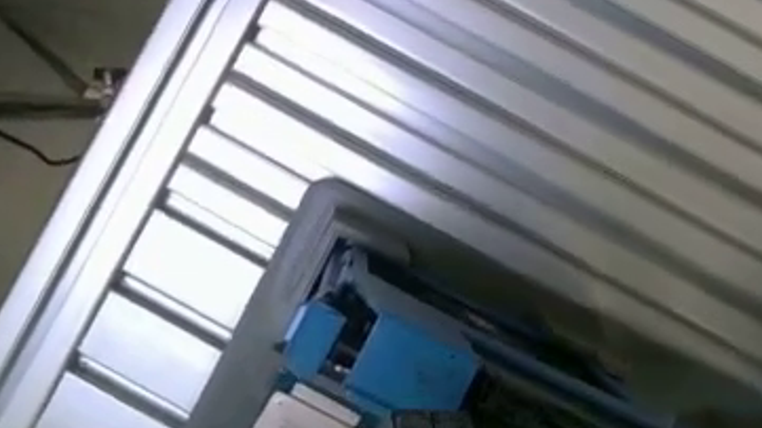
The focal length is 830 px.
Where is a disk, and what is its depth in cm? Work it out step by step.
Pixel: (376, 353)
Opposite edges: (364, 346), (464, 396)
Span in the image = sqrt((464 - 364)^2 + (396 - 346)^2) = 112 px
True span: about 2.5 cm
Distance from the camera = focal length * true span / span in the image = 830 * 2.5 / 112 = 18.5 cm
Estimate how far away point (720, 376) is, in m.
0.344
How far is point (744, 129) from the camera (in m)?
0.346
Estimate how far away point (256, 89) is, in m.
0.352
